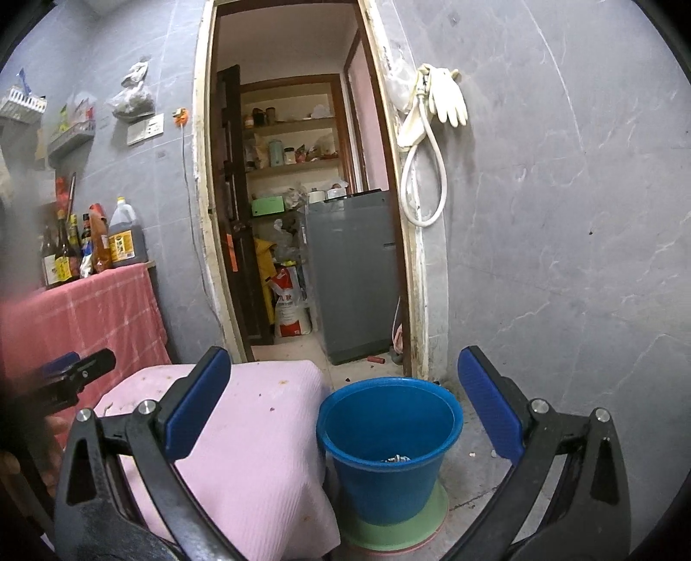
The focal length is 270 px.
Q1. is the surface at (275, 343) closer than 300 centimeters to the camera
Answer yes or no.
A1. Yes

Q2. Distance from the surface at (275, 343) to the surface at (398, 489), in centimetres?
A2. 150

Q3. If I'm looking through this camera, how far away is the surface at (170, 313), in centimetres?
A3. 81

Q4. What's the depth of the surface at (296, 229) in this frame, in centimetres?
A4. 176

Q5. Which of these is closer to the viewer: the surface at (398, 489) or the surface at (304, 105)?
A5. surface at (398, 489)

Q6. What depth does the camera see the surface at (288, 174) at, in centimetres?
A6. 206

Q7. distance the surface at (521, 332) and the surface at (304, 105)
In centimetres, please.
A7. 230

Q8. How far away from the viewer does the surface at (521, 332) sit, in centimetres?
A8. 57

